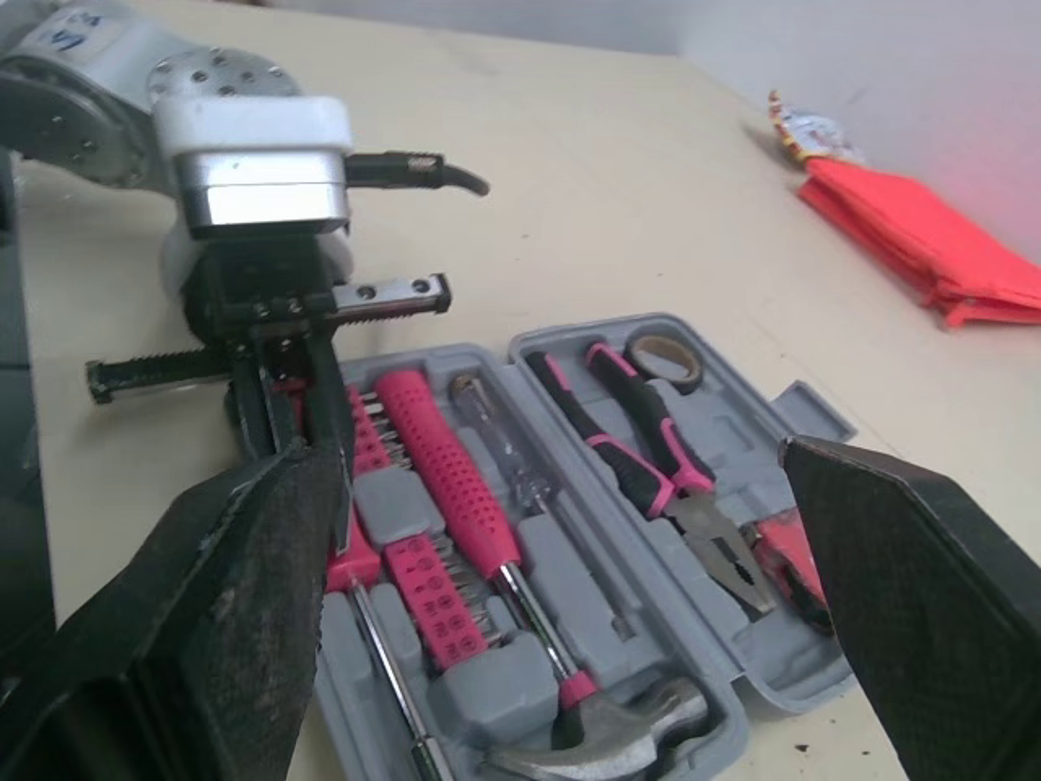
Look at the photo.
If the pink grip at 475,519 were knocked directly away from the pliers at 670,487, would it slide toward the left or right edge of the picture? Answer: left
Should a gripper that must stay clear of the pink grip at 475,519 avoid moving left from the pliers at 670,487, as seen by the camera? Answer: yes
